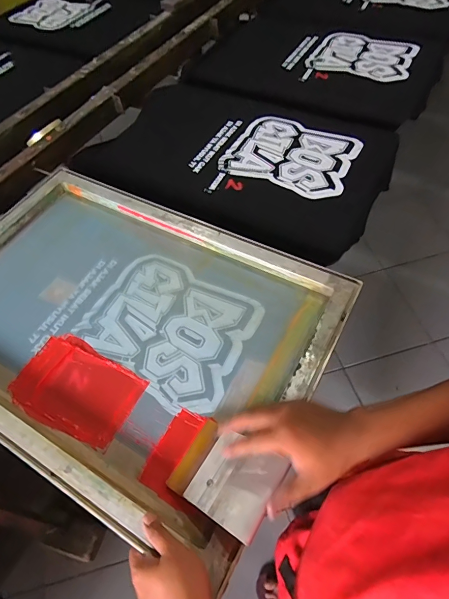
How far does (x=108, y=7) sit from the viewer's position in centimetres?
133.7

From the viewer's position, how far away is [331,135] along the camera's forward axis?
0.860 metres

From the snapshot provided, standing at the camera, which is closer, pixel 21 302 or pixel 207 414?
pixel 207 414

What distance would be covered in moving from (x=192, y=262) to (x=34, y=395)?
0.331m

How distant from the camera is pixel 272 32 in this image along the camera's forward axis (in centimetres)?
128.0

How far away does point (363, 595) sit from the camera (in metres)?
0.271

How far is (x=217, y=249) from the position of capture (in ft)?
2.226

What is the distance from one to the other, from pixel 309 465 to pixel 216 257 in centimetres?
39.9

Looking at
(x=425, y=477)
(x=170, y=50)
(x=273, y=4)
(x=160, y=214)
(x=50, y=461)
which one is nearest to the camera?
(x=425, y=477)

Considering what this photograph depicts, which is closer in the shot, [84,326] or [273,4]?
[84,326]

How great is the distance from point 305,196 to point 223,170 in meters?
0.190

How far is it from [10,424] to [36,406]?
0.044m

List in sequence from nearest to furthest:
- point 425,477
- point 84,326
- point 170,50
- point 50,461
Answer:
point 425,477 → point 50,461 → point 84,326 → point 170,50

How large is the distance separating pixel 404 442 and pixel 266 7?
4.775 ft

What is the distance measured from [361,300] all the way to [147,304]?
1.405 metres

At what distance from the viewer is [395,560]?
0.266 meters

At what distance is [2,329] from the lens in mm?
617

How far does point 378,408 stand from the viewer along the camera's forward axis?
415 mm

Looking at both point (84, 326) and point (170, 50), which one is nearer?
point (84, 326)

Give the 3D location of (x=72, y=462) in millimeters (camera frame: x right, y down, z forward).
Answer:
(-193, 208, 473)

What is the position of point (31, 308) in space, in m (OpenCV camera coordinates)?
(-0.330, 0.015, 0.636)

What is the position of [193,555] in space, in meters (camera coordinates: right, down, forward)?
(-0.034, 0.276, 0.404)

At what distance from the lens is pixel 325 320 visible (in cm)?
56.2
